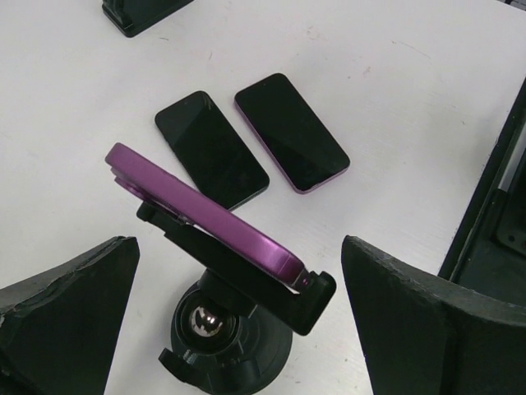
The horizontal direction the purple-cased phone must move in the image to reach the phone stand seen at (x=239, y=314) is right.
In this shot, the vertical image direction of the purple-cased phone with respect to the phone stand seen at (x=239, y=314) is up.
